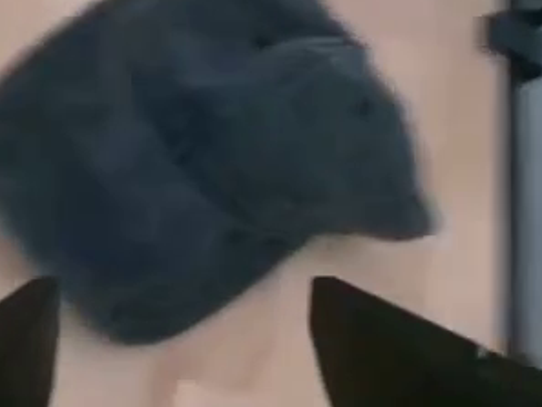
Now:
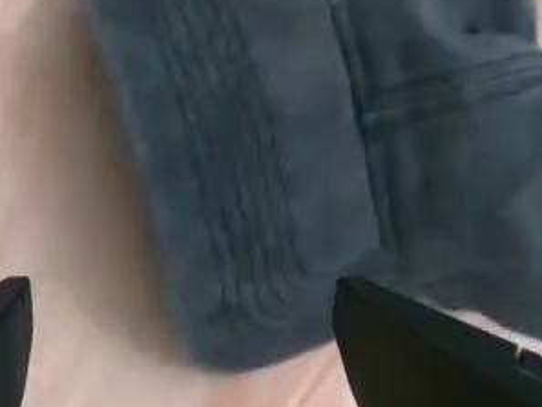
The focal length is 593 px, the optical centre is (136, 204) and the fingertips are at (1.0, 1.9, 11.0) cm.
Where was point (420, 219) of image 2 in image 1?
[245, 200]
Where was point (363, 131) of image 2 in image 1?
[176, 161]
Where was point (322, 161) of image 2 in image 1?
[154, 192]
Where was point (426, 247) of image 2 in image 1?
[259, 216]
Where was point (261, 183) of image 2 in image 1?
[113, 224]
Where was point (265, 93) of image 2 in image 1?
[97, 167]
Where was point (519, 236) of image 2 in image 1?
[318, 188]
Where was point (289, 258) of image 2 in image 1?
[154, 261]
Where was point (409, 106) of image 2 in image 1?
[197, 135]
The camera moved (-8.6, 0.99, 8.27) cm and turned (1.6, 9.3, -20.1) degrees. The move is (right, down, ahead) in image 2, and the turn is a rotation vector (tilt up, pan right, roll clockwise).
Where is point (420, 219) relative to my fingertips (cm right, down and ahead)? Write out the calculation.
Same point in image 1: (245, 200)
Lens distortion: small
With the camera's turn undone = (245, 200) rotated by (-1.6, -9.3, 20.1) degrees = (142, 237)
Disparity in x = 142 - 420 = -278 px
Pixels from centre = 142 - 136 = 6 px
Depth = (focal length · move right - pixels from centre · move ahead) / disparity = (593 · (-8.6) - 6 · 8.27) / (-278) = (-5099.8 - 49.62) / (-278) = -5149.42 / (-278) = 18.5 cm
Right of the camera = (x - centre x) · depth / focal length = (420 - 136) · 18.5 / 593 = 8.9 cm
Down from the camera = (y - centre y) · depth / focal length = (219 - 204) · 18.5 / 593 = 0.5 cm
Offset = (right, down, depth) - fingertips = (8.9, 0.5, 18.5) - (1.0, 1.9, 11.0) = (7.9, -1.4, 7.5) cm
Is that point where the fingertips would close? no
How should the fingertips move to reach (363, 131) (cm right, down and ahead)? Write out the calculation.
Same point in image 1: (176, 161)
Lens distortion: small
With the camera's turn undone = (176, 161) rotated by (-1.6, -9.3, 20.1) degrees = (91, 177)
Disparity in x = 91 - 363 = -272 px
Pixels from centre = 91 - 136 = -45 px
Depth = (focal length · move right - pixels from centre · move ahead) / disparity = (593 · (-8.6) - (-45) · 8.27) / (-272) = (-5099.8 - (-372.15)) / (-272) = -4727.65 / (-272) = 17.4 cm
Right of the camera = (x - centre x) · depth / focal length = (363 - 136) · 17.4 / 593 = 6.7 cm
Down from the camera = (y - centre y) · depth / focal length = (131 - 204) · 17.4 / 593 = -2.1 cm
Offset = (right, down, depth) - fingertips = (6.7, -2.1, 17.4) - (1.0, 1.9, 11.0) = (5.7, -4.0, 6.4) cm
Is that point where the fingertips would close? no
